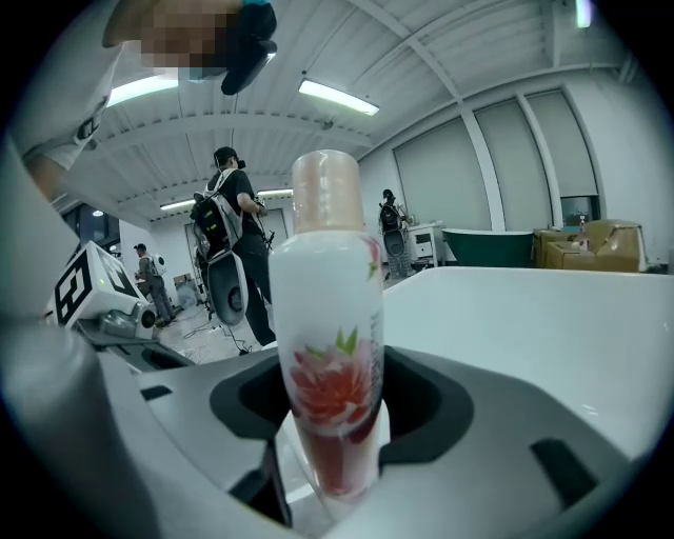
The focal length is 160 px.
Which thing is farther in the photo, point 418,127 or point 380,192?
point 380,192

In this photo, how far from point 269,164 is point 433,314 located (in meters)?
4.317

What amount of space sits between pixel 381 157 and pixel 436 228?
7.389ft

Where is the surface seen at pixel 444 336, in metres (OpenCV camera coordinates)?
(0.416, 0.269, 0.532)

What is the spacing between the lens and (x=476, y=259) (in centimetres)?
180.7

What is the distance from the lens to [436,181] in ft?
8.572

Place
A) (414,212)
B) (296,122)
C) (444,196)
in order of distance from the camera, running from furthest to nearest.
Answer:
(414,212), (444,196), (296,122)

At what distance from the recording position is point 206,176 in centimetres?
273.9

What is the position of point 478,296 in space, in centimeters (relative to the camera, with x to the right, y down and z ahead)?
(54.8, 11.1, 50.3)

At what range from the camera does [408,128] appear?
8.416ft

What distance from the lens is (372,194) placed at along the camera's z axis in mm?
3844

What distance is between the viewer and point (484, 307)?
0.475 meters

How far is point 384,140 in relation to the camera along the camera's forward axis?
281.4 centimetres

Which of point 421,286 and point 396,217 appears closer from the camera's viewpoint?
point 421,286

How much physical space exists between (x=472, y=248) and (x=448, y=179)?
156.3 centimetres

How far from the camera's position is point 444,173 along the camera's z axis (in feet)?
7.956

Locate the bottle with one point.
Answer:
(328,338)

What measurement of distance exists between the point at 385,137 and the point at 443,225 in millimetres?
2233
